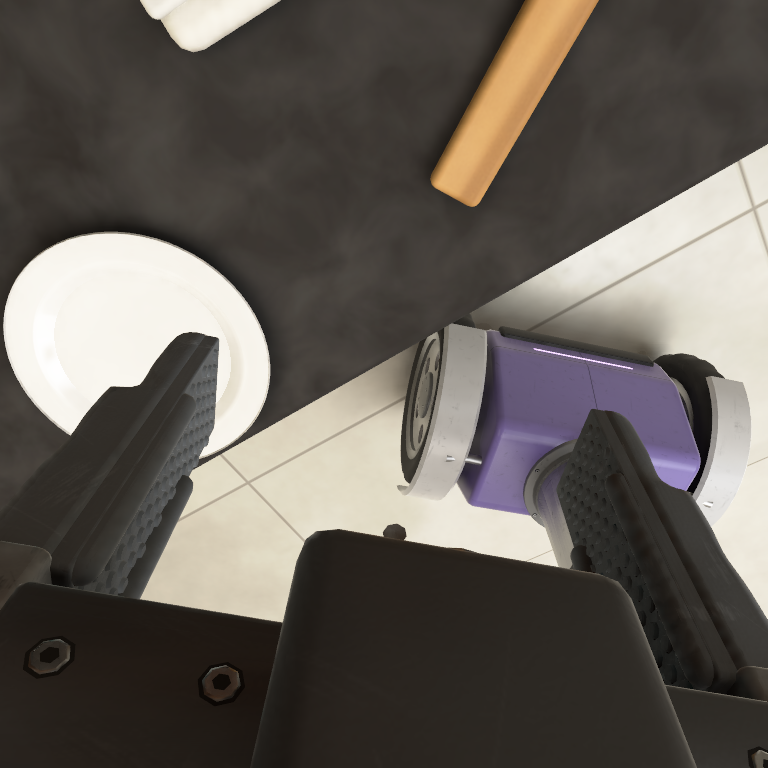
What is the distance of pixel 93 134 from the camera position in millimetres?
336

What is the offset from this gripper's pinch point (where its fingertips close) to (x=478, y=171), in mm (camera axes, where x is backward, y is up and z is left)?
(-177, 128, -49)

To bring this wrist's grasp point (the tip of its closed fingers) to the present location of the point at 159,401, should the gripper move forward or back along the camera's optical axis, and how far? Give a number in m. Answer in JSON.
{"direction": "back", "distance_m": 0.038}

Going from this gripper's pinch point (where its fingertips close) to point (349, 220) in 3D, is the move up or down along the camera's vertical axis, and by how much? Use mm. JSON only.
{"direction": "up", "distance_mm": 108}

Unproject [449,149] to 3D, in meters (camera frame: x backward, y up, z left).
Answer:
(-0.331, 0.129, -0.036)

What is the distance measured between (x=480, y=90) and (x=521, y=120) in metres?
0.027

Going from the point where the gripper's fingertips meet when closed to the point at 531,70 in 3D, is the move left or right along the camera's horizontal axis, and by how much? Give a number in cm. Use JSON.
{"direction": "right", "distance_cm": 7.3}

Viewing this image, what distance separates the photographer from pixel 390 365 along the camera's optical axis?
127.3 cm

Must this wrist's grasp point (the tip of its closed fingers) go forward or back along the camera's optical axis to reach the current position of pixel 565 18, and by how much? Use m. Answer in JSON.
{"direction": "forward", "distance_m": 0.141}

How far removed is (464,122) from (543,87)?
44 millimetres

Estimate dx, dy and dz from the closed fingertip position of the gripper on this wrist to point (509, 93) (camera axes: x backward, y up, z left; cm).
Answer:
(-15.7, 16.2, -6.2)

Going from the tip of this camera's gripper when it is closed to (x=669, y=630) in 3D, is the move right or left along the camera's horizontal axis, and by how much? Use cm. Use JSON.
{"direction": "right", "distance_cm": 4.3}

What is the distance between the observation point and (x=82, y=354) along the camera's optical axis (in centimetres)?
40.0

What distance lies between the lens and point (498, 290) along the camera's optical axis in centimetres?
38.7

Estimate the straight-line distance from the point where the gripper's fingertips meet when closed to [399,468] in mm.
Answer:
1268

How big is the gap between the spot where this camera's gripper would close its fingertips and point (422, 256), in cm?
23.4

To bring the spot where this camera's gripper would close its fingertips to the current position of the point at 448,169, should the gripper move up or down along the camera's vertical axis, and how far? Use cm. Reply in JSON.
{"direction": "up", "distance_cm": 12.8}

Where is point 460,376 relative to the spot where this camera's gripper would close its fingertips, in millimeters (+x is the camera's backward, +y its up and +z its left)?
(-773, 20, -115)

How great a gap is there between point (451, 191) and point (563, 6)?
0.102 meters

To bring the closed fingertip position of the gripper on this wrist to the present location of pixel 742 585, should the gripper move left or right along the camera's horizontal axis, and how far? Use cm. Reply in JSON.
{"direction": "right", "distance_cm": 6.0}
